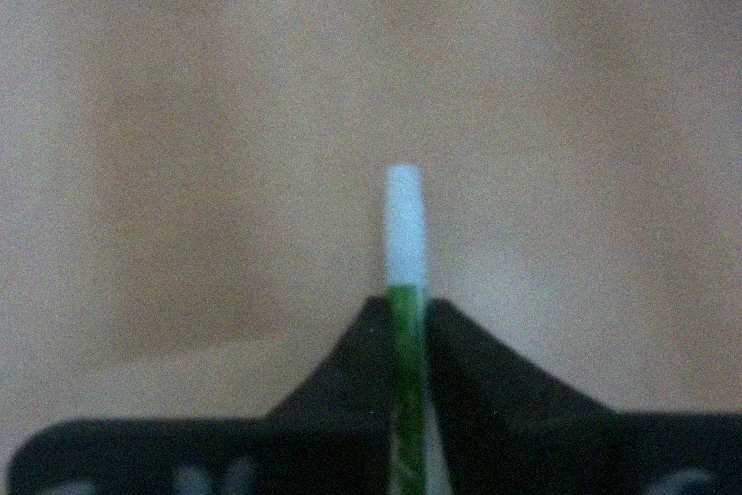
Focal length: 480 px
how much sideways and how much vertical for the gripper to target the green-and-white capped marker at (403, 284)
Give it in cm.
0.2 centimetres to the left, 1.0 centimetres up

